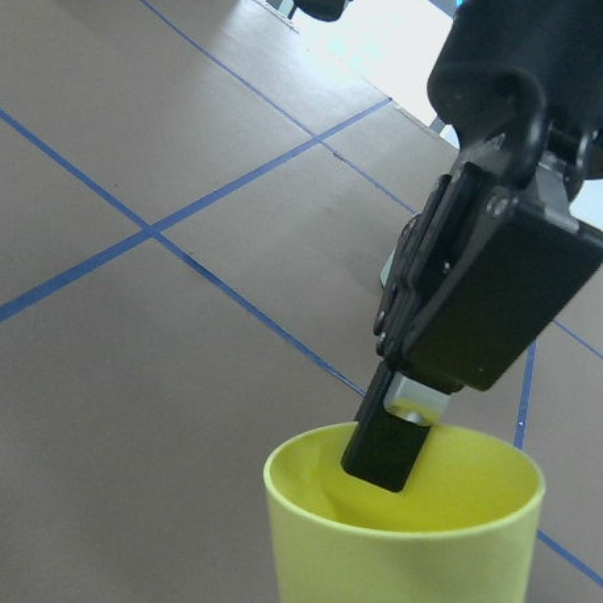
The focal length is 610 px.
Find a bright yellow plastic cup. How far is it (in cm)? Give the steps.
Pixel: (448, 540)
Edges: (269, 512), (539, 512)
Size in pixels = 539 - 269 = 270 px
Real size: about 7.6 cm
Depth = focal length * real size / size in pixels = 610 * 7.6 / 270 = 17.2 cm
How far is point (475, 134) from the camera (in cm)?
20.8
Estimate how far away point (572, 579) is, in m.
0.520
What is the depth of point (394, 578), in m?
0.158
